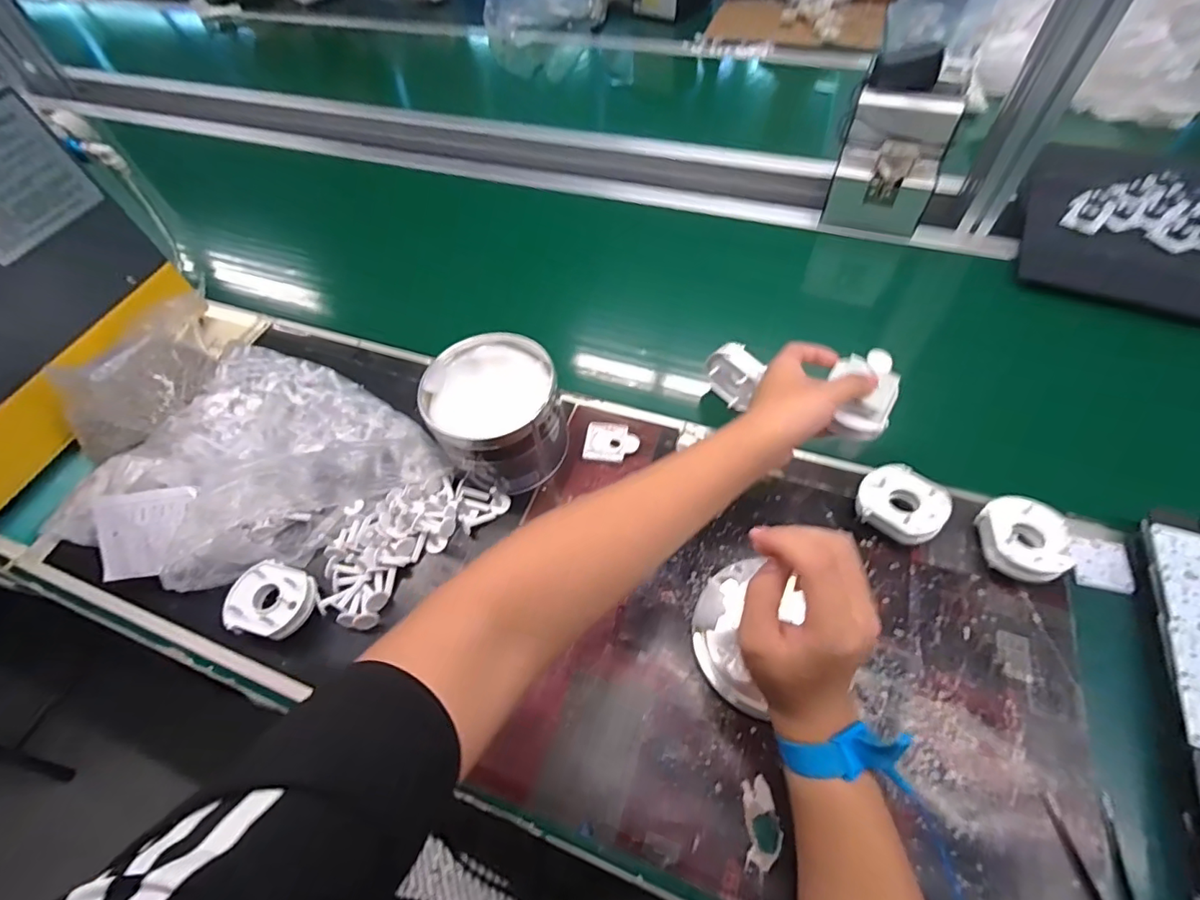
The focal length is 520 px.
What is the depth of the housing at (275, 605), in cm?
46.9
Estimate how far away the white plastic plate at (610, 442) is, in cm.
55.7
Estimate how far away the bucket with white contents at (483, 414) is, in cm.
52.2
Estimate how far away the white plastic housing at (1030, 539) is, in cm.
45.3
